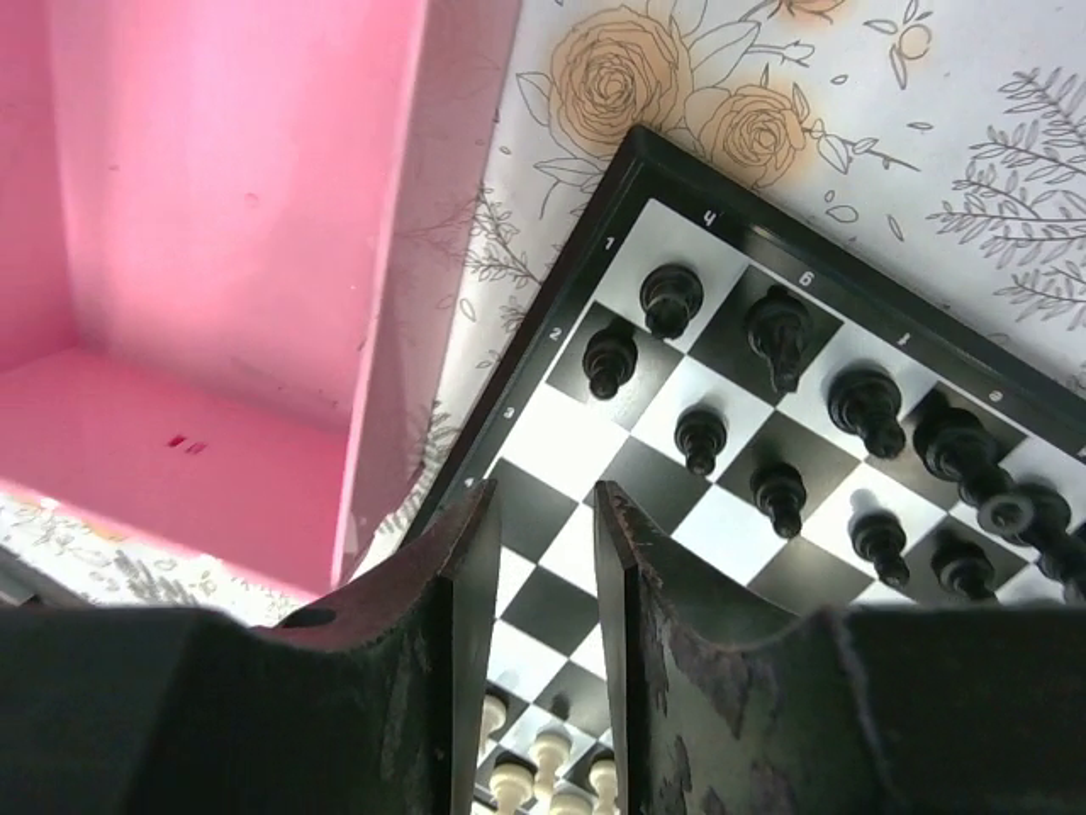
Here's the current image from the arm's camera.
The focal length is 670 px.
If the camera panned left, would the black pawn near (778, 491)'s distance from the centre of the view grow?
yes
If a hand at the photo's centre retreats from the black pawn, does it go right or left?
left
